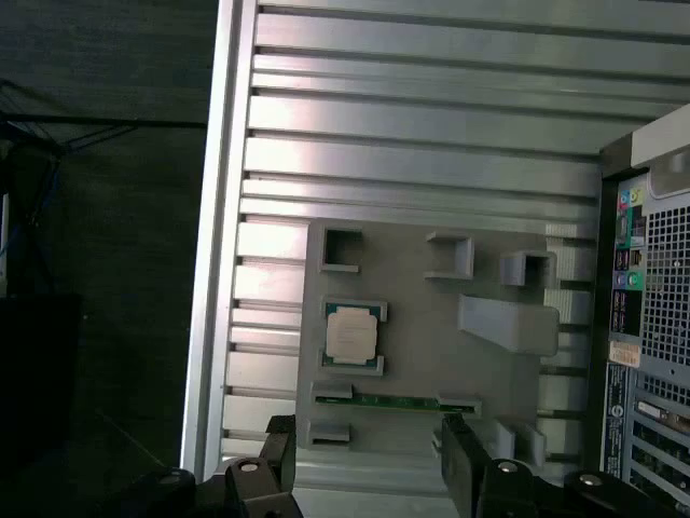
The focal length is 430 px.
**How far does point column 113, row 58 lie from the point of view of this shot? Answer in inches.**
46.3 inches.

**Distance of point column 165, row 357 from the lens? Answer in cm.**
113.6 centimetres.

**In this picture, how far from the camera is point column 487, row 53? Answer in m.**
0.298 metres.

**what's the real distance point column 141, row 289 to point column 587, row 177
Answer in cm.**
111.8 centimetres.

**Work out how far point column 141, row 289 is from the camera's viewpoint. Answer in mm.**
1148 millimetres.

